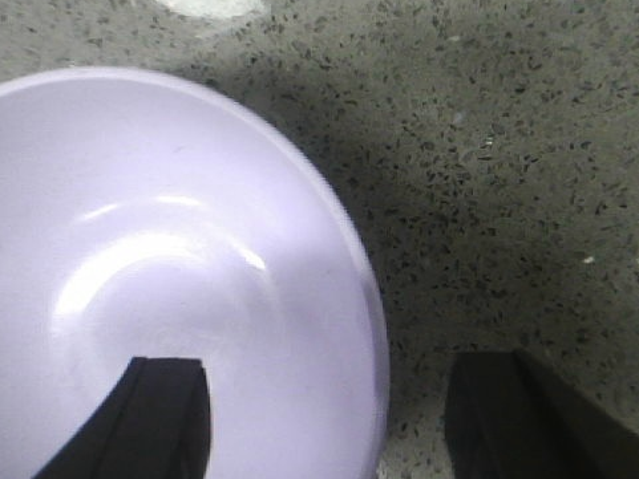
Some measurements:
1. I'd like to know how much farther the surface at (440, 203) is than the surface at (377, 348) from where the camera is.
The surface at (440, 203) is farther by 54 mm.
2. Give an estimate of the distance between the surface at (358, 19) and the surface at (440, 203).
Somewhere around 63 mm.
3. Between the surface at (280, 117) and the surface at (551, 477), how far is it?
About 147 mm, straight-line.
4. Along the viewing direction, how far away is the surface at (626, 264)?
About 188 mm from the camera.
